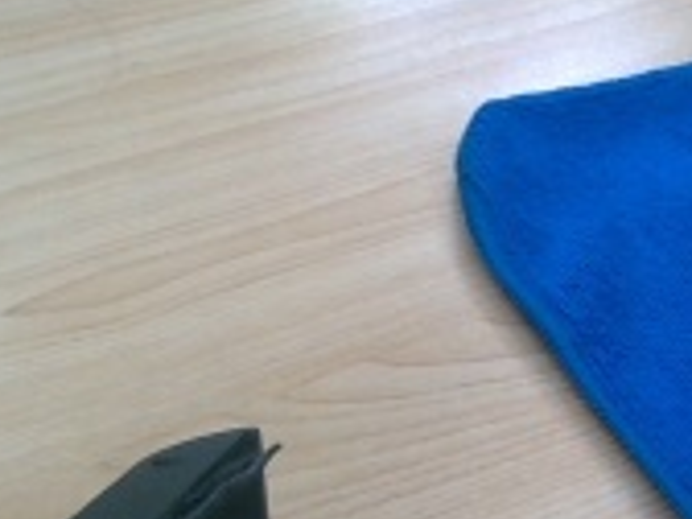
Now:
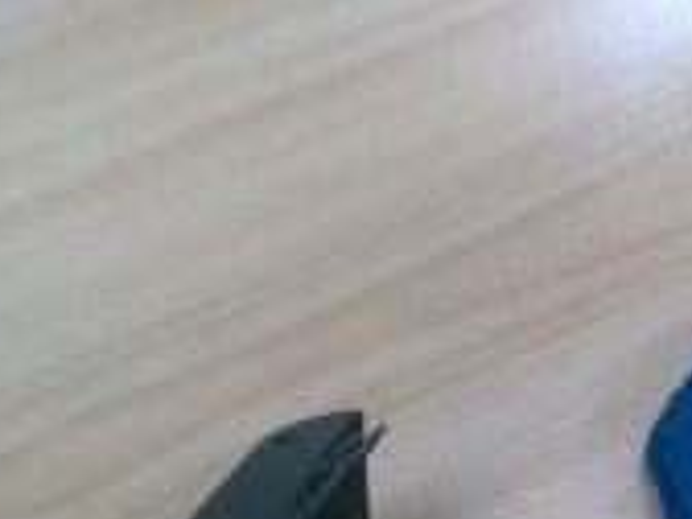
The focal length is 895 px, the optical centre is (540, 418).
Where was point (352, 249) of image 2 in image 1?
[272, 201]
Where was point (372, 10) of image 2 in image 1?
[292, 91]
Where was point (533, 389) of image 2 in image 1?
[363, 265]
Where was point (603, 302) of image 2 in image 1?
[405, 231]
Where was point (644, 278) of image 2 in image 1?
[428, 222]
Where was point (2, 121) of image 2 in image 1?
[69, 130]
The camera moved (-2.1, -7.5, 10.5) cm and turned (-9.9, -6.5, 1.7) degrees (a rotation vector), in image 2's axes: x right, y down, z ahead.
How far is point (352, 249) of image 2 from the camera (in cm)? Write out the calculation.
Match in image 1: (272, 201)
Lens distortion: small
With the camera's turn undone = (272, 201) rotated by (9.9, 6.5, -1.7) degrees = (359, 44)
Disparity in y = 44 - 249 = -205 px
Pixels from centre = 44 - 418 = -374 px
Depth = (focal length * move down - pixels from centre * move ahead) / disparity = (895 * (-7.5) - (-374) * 10.5) / (-205) = (-6712.5 - (-3927)) / (-205) = -2785.5 / (-205) = 13.6 cm
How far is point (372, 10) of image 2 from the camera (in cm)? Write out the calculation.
Match in image 1: (292, 91)
Lens distortion: small
With the camera's turn undone = (292, 91) rotated by (9.9, 6.5, -1.7) degrees = (371, -80)
Disparity in y = -80 - 10 = -90 px
Pixels from centre = -80 - 418 = -498 px
Depth = (focal length * move down - pixels from centre * move ahead) / disparity = (895 * (-7.5) - (-498) * 10.5) / (-90) = (-6712.5 - (-5229)) / (-90) = -1483.5 / (-90) = 16.5 cm
